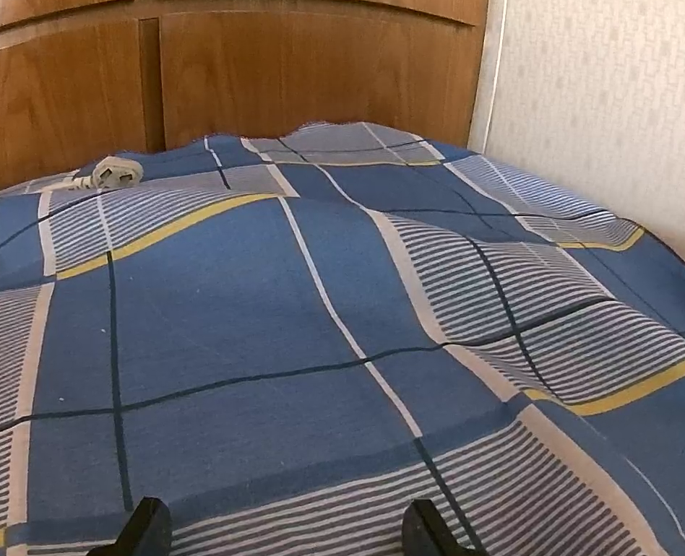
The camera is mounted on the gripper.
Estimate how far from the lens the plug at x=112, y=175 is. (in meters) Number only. 0.282
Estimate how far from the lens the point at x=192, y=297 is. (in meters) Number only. 0.192
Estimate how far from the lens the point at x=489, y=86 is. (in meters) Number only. 0.516
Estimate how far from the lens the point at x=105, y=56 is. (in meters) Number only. 0.339
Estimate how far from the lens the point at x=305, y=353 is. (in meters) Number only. 0.168
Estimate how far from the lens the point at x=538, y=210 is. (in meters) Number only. 0.364
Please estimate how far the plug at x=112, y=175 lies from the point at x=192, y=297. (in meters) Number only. 0.157
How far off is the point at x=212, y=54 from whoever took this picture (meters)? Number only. 0.386
